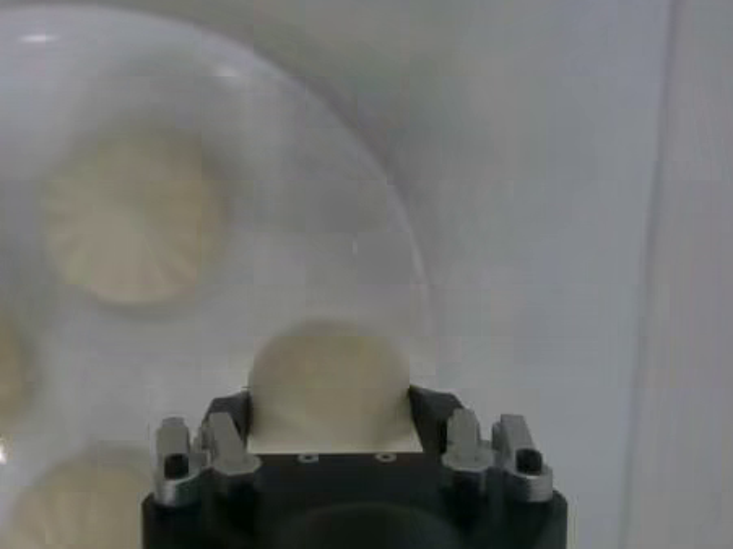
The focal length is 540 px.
Operator: How far away from the viewer does point <688, 112> sit?
Robot: 14.6 in.
Operator: How far do you reckon point <659, 224> is from point <85, 242>?
Robot: 13.9 in.
Operator: Next, the distance between point <210, 502> and point <688, 112>.
Robot: 14.9 in.
Operator: please estimate depth for point <563, 213>
Robot: 14.0 in.
Operator: How far back from the lens is point <210, 502>?
Robot: 5.7 in.
